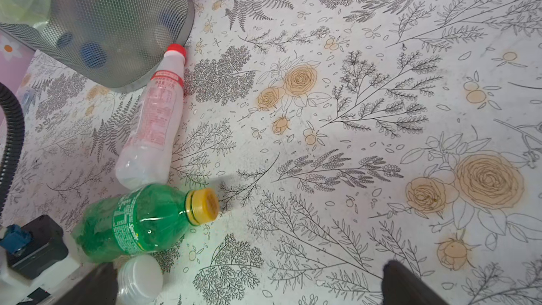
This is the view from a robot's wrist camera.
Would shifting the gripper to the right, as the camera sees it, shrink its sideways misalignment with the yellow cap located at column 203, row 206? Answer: no
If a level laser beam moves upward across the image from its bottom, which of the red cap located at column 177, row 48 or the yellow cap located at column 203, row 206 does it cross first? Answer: the yellow cap
